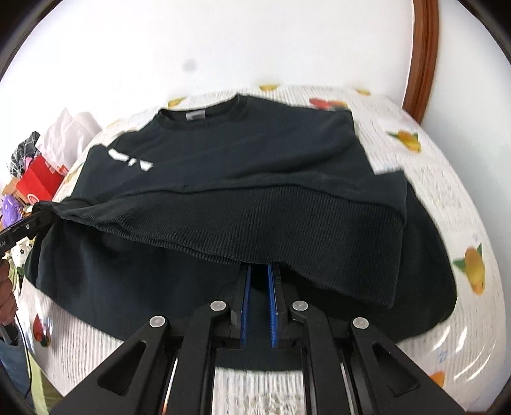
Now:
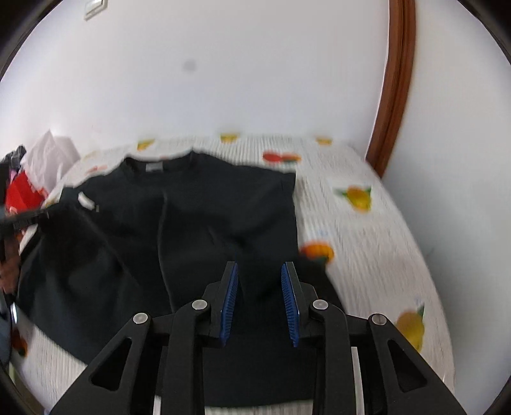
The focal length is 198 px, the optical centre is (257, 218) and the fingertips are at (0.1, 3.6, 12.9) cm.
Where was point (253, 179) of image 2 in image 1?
[311, 114]
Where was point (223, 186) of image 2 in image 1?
[278, 123]
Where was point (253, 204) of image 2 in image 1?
[316, 136]
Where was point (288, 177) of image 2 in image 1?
[347, 114]
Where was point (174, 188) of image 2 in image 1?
[222, 129]
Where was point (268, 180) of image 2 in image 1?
[329, 115]
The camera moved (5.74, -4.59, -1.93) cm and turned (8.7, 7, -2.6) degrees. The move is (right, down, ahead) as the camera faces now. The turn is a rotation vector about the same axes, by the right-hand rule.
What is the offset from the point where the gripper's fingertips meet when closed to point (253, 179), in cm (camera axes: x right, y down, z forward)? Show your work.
In image 1: (311, 114)
Lens distortion: too large to triangulate
Depth ≈ 31.5 cm
Right of the camera = (x − centre x) × depth ÷ focal length = (253 − 257) × 31.5 ÷ 198 = -0.6 cm
Down from the camera = (y − centre y) × depth ÷ focal length = (179 − 218) × 31.5 ÷ 198 = -6.2 cm
Offset = (right, down, depth) − fingertips = (-0.6, -6.2, 31.5) − (0.1, 3.6, 12.9) = (-0.7, -9.8, 18.6) cm
Between the fingers? no
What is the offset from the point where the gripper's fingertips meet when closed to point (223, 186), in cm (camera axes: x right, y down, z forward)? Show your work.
In image 1: (278, 123)
Lens distortion: too large to triangulate
Depth ≈ 30.4 cm
Right of the camera ≈ -5.4 cm
Down from the camera ≈ -4.9 cm
Offset = (right, down, depth) − fingertips = (-5.4, -4.9, 30.4) − (0.1, 3.6, 12.9) = (-5.5, -8.5, 17.5) cm
Between the fingers? no
